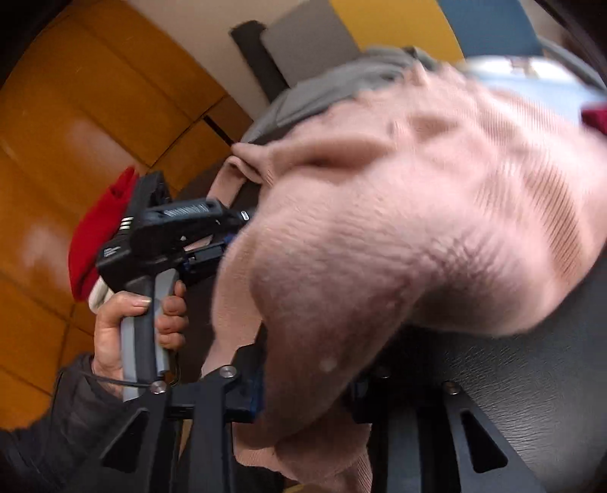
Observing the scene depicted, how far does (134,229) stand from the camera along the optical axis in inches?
4.49

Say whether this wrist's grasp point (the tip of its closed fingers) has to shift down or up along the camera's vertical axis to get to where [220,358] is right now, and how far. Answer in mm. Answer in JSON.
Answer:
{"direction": "down", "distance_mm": 24}

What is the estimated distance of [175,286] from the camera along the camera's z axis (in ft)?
0.462

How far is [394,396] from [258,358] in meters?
0.057

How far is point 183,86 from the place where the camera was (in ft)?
2.959

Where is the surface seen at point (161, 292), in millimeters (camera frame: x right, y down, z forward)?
(-94, 21, 135)

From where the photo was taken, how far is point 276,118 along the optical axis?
73.1 cm

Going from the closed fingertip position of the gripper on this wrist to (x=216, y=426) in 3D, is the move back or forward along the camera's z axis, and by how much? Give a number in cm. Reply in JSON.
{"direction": "back", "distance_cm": 7.6}

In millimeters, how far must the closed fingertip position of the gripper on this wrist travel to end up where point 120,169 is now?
1078

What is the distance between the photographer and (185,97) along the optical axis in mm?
922

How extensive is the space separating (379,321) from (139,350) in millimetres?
144

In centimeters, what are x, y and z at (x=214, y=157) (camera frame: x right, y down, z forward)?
(-46.6, -55.5, 109.1)

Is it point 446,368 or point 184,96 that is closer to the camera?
point 446,368

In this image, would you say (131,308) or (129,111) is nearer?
(131,308)

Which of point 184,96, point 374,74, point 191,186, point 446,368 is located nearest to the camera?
point 446,368

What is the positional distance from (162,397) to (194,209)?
0.118m

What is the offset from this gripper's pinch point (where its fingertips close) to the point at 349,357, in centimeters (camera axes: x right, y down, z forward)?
(1.6, -0.2, -5.1)

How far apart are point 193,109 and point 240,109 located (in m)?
0.362

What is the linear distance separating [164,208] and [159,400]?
11.6 centimetres

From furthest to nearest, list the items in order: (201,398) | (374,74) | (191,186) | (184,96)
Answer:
(184,96) > (191,186) > (374,74) > (201,398)

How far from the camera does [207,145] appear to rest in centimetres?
105.3

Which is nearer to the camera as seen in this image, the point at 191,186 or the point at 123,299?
the point at 123,299

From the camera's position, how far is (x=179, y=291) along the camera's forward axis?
141 mm

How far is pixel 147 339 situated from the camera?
0.120 meters

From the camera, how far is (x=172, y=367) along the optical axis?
11.9 cm

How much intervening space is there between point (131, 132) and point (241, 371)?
3.875 ft

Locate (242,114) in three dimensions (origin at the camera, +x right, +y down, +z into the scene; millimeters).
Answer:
(-379, -947, 1245)
